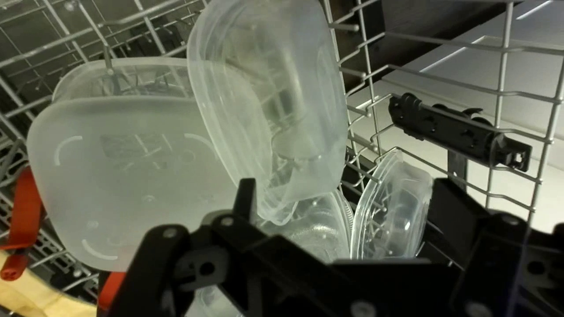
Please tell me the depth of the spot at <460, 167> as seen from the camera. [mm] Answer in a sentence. The z-distance from the camera to the spot at <460, 167> is 398mm.
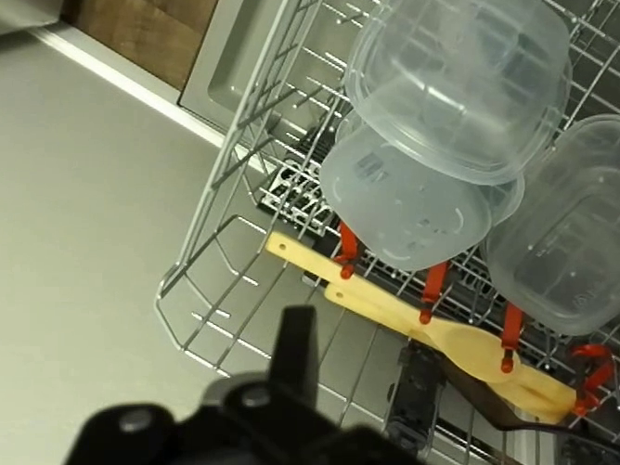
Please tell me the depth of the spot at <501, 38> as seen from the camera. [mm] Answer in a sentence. The z-distance from the camera to the spot at <501, 38> is 516mm.
